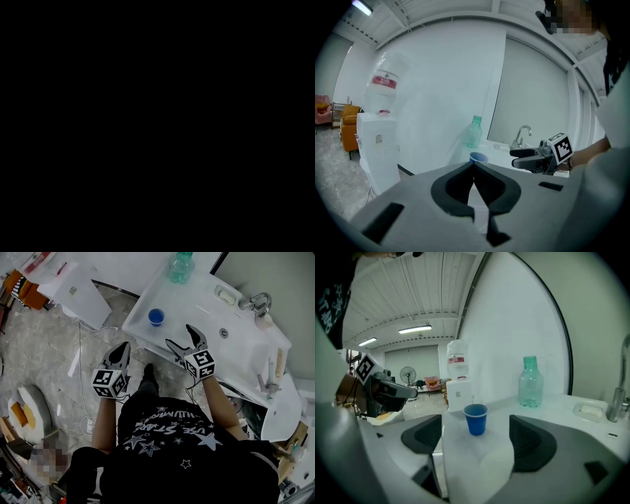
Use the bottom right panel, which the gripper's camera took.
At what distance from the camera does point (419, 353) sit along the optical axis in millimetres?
3522

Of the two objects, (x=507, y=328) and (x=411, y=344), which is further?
(x=411, y=344)

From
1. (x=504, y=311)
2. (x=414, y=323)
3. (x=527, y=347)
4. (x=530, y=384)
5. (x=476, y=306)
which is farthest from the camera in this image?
(x=414, y=323)

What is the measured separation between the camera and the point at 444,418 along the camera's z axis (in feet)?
0.837

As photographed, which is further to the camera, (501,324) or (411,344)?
(411,344)

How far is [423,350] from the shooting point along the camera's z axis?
356.9cm

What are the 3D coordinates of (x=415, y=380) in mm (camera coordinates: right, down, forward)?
(-3056, 112, 3552)

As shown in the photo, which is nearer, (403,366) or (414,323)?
(414,323)

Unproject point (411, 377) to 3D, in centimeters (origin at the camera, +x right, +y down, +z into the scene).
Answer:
(-289.7, -2.0, 307.1)

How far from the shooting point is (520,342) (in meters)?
0.475

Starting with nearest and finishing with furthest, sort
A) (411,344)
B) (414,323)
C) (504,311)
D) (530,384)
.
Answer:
(530,384) → (504,311) → (414,323) → (411,344)

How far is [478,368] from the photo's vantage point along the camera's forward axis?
4.416 ft

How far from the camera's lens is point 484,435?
0.630 feet

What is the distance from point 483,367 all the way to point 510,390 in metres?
0.602

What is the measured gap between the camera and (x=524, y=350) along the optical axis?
1.477 ft

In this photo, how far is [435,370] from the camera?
3.832m

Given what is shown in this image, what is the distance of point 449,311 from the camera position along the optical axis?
1.961 meters

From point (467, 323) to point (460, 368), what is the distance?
1.562 m

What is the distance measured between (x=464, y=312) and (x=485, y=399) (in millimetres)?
2566

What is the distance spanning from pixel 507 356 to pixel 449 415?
2.064 ft

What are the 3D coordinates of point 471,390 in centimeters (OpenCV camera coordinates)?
(-1.2, 14.2, 88.7)

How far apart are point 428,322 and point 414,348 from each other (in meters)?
1.906

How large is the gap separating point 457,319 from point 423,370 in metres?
2.996
